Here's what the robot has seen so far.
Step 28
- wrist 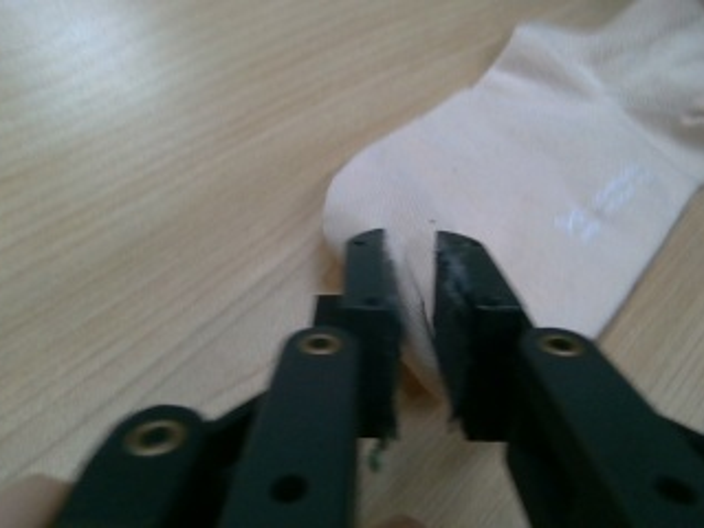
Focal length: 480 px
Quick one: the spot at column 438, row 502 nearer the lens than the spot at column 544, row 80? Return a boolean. true
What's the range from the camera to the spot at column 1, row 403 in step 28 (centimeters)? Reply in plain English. The distance between the lens and the spot at column 1, row 403 in step 28 is 10.3 cm.
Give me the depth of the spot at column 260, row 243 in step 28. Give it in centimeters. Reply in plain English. Judging by eye, the spot at column 260, row 243 in step 28 is 13.1 cm from the camera.
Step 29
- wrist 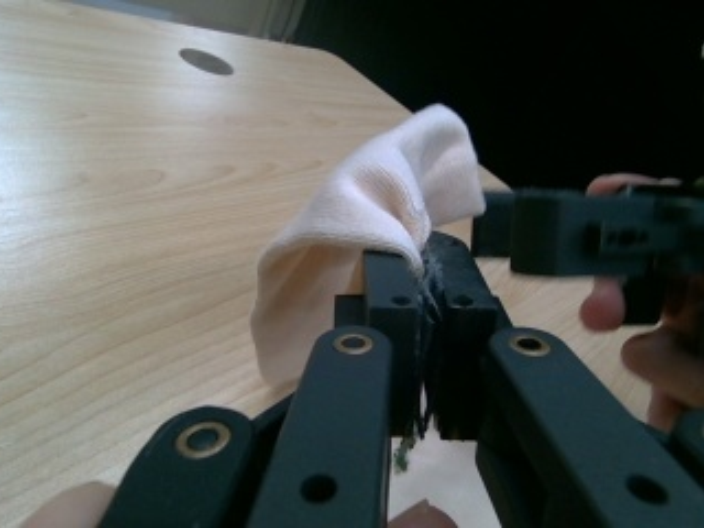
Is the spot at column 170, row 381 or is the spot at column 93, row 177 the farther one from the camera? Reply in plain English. Of the spot at column 170, row 381 and the spot at column 93, row 177, the one farther from the camera is the spot at column 93, row 177.
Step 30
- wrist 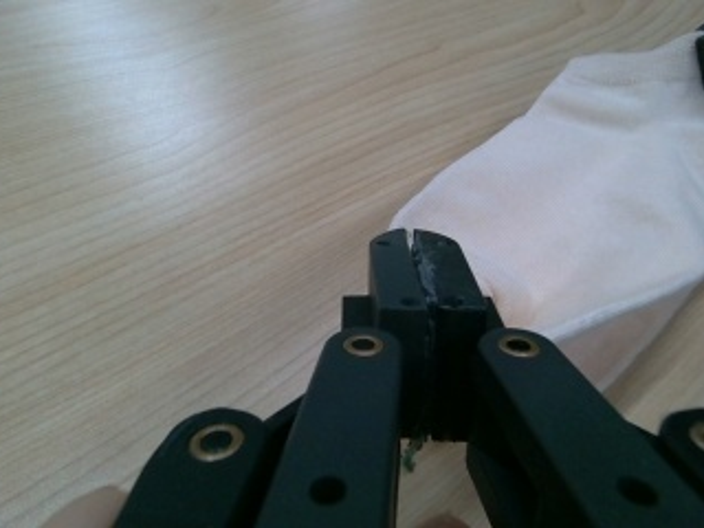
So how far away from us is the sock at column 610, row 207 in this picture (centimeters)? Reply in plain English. Judging by eye, the sock at column 610, row 207 is 16.8 cm from the camera.
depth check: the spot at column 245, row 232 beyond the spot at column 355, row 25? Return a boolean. false
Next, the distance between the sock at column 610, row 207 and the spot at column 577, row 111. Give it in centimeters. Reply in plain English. As the crow flies, the sock at column 610, row 207 to the spot at column 577, row 111 is 4.9 cm.
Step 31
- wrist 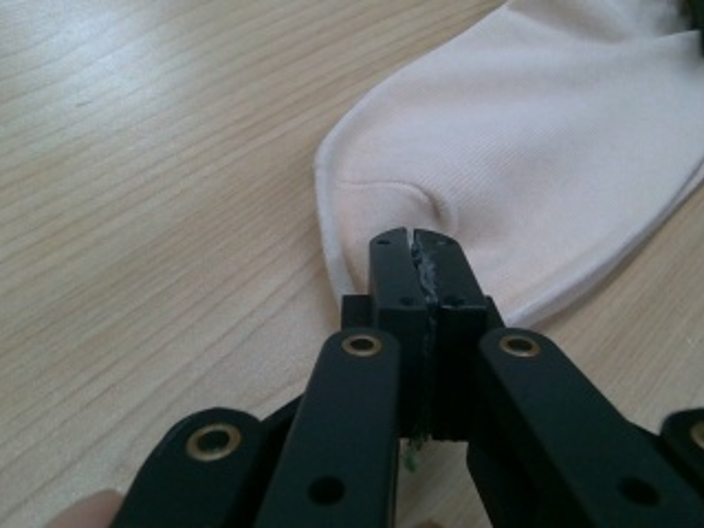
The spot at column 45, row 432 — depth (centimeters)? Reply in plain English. The spot at column 45, row 432 sits 9.4 cm from the camera.
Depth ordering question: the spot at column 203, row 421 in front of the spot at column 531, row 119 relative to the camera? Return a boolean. true
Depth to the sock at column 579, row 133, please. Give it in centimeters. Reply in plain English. The camera is separated from the sock at column 579, row 133 by 13.4 cm.
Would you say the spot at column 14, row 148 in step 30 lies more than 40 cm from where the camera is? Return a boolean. false
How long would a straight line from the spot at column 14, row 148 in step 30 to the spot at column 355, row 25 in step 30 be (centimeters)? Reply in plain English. From the spot at column 14, row 148 in step 30 to the spot at column 355, row 25 in step 30 it is 18.7 cm.
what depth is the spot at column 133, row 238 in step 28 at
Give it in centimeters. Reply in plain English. Relative to the camera, the spot at column 133, row 238 in step 28 sits at a depth of 12.7 cm.
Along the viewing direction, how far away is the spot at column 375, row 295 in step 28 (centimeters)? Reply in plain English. The image puts the spot at column 375, row 295 in step 28 at a depth of 8.1 cm.
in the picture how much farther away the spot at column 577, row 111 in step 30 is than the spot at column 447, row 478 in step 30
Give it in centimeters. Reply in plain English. The range offset of the spot at column 577, row 111 in step 30 beyond the spot at column 447, row 478 in step 30 is 6.1 cm.
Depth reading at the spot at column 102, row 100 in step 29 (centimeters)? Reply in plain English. Measured from the camera, the spot at column 102, row 100 in step 29 is 31.1 cm away.
